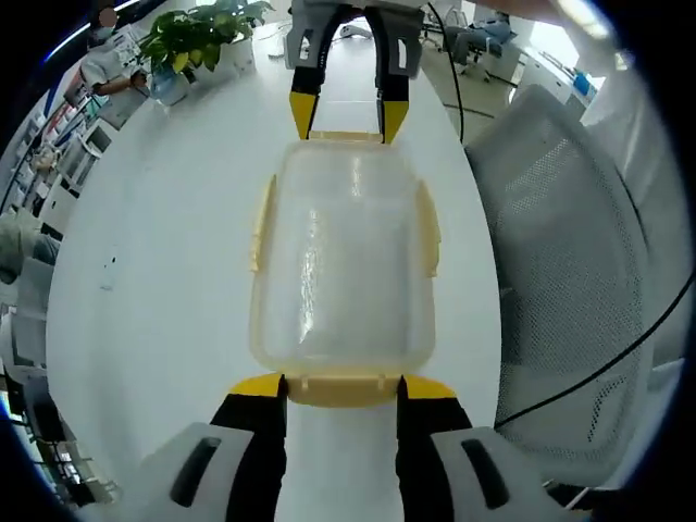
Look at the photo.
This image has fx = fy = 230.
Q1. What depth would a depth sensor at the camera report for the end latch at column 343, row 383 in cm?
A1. 10.6 centimeters

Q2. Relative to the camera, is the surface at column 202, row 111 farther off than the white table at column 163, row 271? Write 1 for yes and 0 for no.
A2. 1

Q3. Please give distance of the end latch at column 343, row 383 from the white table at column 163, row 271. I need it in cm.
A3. 28.9 centimeters

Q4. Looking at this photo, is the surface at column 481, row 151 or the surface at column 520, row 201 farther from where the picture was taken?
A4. the surface at column 481, row 151

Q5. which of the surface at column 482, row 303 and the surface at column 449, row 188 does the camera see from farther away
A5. the surface at column 449, row 188

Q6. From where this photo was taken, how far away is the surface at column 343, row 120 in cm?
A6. 31.0 centimeters

